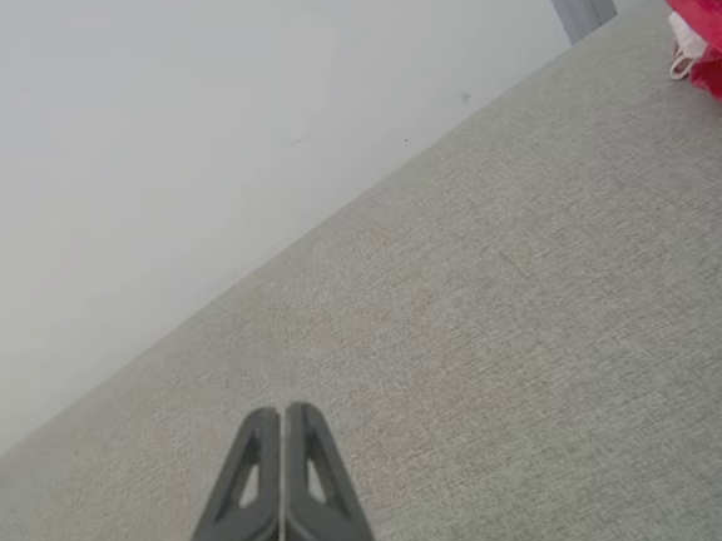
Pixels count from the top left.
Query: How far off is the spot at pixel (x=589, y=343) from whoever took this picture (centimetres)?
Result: Approximately 22.9 centimeters.
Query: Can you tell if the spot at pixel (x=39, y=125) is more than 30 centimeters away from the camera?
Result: yes
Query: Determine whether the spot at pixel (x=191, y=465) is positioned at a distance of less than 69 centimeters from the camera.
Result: yes
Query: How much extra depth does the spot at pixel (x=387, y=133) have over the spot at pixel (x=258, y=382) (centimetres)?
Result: Approximately 25.4 centimeters.
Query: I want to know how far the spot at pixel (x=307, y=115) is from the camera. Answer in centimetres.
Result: It's roughly 55.3 centimeters from the lens.
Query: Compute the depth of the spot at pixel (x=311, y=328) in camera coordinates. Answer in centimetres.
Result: Estimated at 33.3 centimeters.
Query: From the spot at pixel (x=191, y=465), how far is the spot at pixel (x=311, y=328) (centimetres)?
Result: Looks like 9.6 centimeters.
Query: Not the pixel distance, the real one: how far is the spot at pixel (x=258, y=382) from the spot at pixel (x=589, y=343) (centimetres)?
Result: About 16.6 centimeters.
